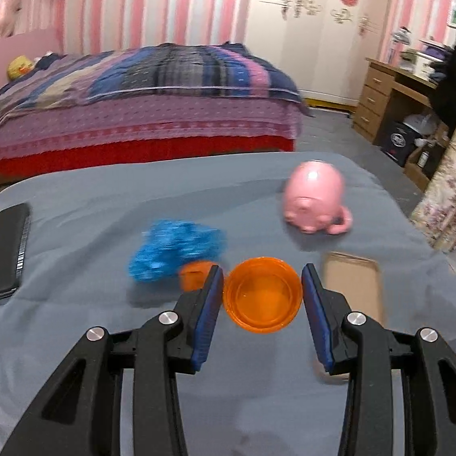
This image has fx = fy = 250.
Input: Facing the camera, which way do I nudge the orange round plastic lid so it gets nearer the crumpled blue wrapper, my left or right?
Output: right
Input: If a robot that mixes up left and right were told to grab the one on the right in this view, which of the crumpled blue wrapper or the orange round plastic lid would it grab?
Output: the crumpled blue wrapper
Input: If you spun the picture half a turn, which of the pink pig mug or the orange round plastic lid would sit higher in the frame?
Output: the orange round plastic lid
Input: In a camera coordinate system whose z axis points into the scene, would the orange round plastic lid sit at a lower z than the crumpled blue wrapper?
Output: yes
